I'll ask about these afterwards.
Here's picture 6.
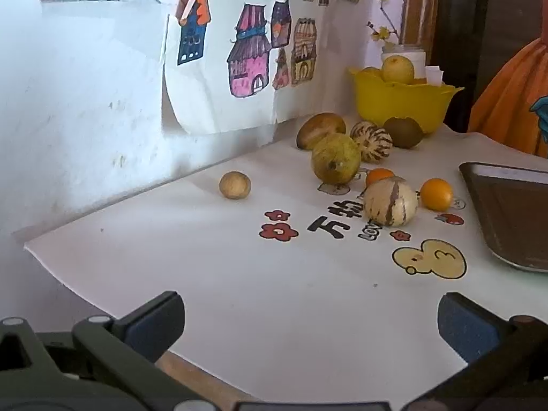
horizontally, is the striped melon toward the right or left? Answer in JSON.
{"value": "right"}
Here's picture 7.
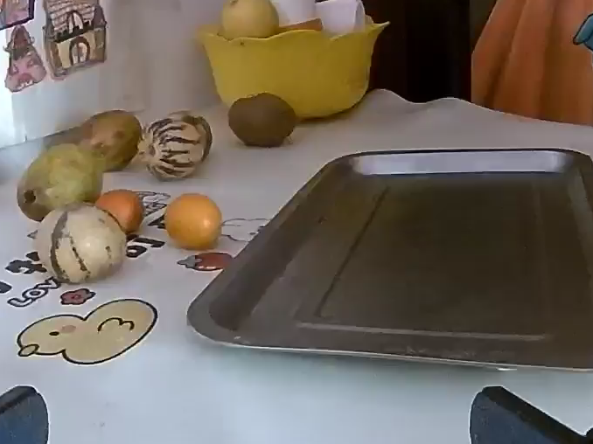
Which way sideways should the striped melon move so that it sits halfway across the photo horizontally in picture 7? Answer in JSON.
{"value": "right"}
